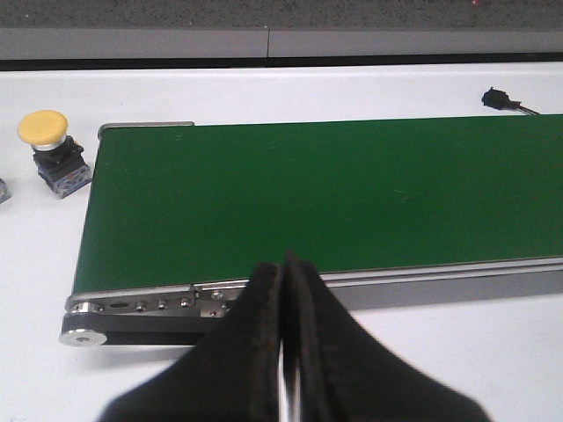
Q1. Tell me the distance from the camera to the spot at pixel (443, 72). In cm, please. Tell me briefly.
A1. Its depth is about 55.8 cm.

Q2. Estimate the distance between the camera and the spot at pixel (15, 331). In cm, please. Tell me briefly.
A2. That's 32.7 cm.

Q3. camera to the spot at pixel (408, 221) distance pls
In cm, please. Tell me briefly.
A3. The depth is 33.0 cm.

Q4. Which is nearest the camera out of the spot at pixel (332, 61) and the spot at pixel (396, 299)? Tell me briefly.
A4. The spot at pixel (396, 299) sits closer.

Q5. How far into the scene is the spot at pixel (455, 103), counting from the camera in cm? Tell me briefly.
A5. Around 52.3 cm.

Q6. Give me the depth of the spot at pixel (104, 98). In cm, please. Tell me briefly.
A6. I'd estimate 48.5 cm.

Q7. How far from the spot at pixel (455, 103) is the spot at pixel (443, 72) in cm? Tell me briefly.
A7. Roughly 5.8 cm.

